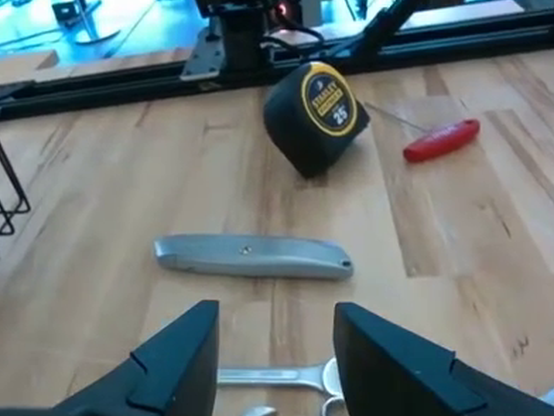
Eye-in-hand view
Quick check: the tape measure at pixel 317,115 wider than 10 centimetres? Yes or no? no
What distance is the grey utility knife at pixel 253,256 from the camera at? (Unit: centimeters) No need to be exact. 33 centimetres
